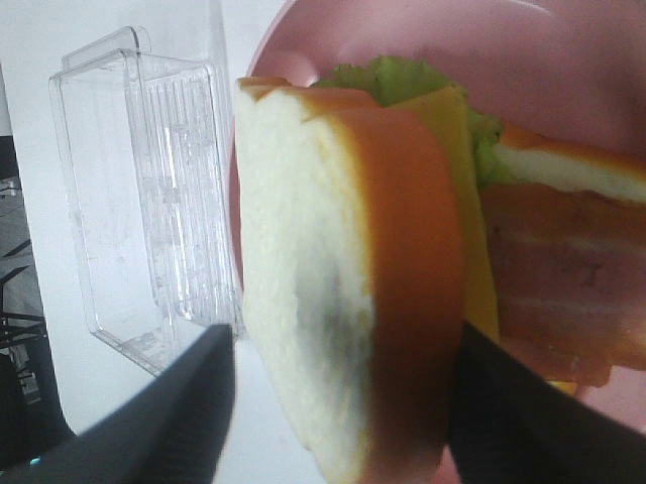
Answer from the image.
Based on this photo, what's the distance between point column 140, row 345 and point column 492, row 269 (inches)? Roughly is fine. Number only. 11
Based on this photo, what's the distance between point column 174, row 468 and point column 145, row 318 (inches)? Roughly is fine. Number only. 14
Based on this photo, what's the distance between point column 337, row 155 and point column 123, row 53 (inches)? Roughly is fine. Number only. 8
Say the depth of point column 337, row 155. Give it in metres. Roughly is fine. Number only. 0.10
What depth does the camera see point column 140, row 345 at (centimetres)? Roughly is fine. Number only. 34
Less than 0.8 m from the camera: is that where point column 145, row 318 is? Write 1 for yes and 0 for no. 1
